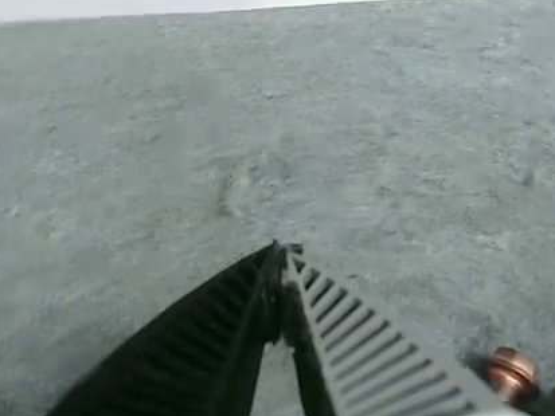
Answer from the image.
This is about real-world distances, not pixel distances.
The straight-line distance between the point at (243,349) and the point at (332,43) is 314 millimeters.
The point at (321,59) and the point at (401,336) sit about 296 millimeters from each other.
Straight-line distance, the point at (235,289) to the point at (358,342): 27 millimeters.
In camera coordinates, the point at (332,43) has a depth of 387 millimeters.
